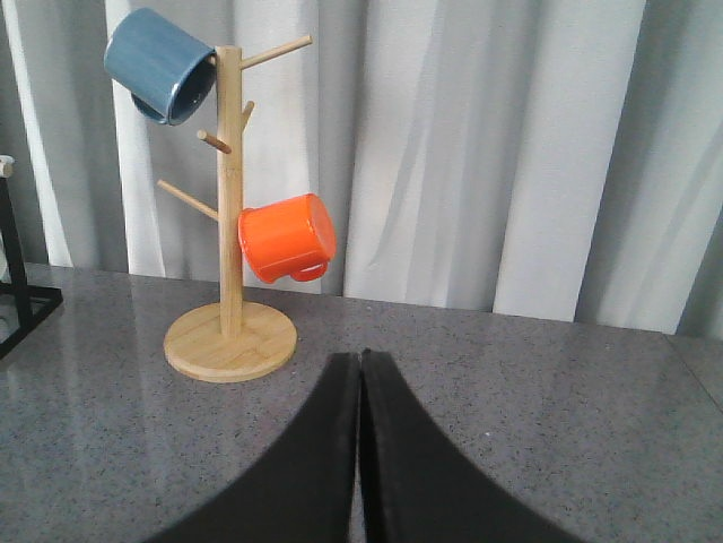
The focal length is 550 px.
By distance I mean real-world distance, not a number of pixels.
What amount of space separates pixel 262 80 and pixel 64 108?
235mm

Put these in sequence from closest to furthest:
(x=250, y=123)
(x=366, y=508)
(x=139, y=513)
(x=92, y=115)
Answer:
(x=366, y=508) → (x=139, y=513) → (x=250, y=123) → (x=92, y=115)

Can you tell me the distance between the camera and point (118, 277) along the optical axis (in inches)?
26.89

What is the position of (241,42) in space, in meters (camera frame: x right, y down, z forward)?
(-0.122, -0.226, 0.585)

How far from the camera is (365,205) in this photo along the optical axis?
0.63m

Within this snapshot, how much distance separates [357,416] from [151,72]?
41.9cm

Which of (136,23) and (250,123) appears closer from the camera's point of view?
(136,23)

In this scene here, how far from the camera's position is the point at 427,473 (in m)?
0.07

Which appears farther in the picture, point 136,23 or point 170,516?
point 136,23

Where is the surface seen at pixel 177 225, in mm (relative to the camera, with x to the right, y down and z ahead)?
(-218, -40, 676)

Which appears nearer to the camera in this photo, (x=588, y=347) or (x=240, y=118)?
(x=240, y=118)

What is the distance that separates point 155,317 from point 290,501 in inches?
23.18

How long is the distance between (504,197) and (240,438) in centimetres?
38.3

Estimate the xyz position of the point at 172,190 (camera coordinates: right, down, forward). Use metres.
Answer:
(-0.170, -0.062, 0.511)

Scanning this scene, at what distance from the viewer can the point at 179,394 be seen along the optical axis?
0.50m

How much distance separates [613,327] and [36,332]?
64.1 centimetres

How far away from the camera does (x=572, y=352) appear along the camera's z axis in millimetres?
614

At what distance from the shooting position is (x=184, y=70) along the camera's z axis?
1.435 ft

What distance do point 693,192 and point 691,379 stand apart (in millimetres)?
195

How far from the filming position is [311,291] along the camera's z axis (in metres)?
0.69

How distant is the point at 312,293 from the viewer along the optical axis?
0.68 meters

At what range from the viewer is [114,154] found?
0.66 metres

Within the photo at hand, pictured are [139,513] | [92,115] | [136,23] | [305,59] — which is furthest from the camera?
[92,115]
